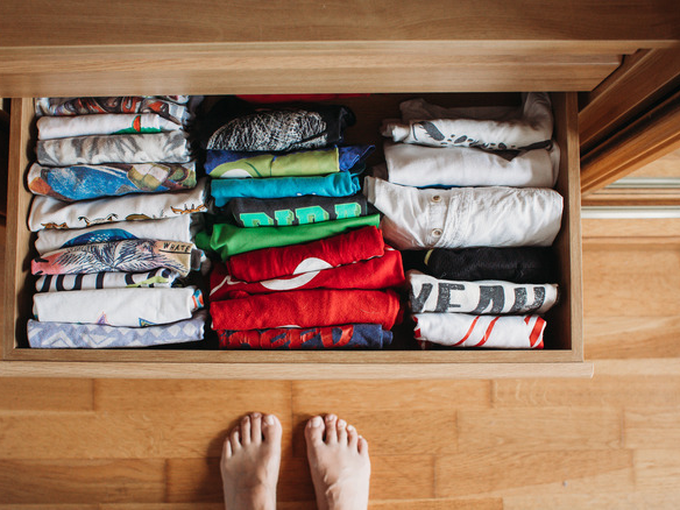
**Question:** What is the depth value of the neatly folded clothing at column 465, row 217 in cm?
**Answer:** Approximately 75.6 cm

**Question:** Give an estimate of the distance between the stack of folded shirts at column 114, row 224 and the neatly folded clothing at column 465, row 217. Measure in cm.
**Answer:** Approximately 48.1 cm

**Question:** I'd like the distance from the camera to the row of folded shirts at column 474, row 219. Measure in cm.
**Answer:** Approximately 75.8 cm

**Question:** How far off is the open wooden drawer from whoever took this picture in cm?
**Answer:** Approximately 75.7 cm

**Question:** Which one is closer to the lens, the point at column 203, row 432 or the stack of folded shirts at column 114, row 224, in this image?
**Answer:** The stack of folded shirts at column 114, row 224

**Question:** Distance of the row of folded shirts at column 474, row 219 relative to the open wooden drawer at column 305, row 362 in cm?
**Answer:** Approximately 29.6 cm

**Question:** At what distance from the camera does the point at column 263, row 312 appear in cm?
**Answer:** Approximately 76.2 cm

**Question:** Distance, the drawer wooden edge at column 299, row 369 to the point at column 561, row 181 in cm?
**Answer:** Approximately 44.0 cm

